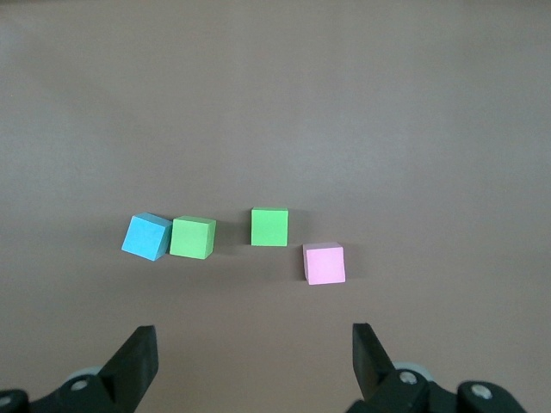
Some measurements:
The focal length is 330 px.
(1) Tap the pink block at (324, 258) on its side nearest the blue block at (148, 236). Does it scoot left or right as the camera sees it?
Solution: right
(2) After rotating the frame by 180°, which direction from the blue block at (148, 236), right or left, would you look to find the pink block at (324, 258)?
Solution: left
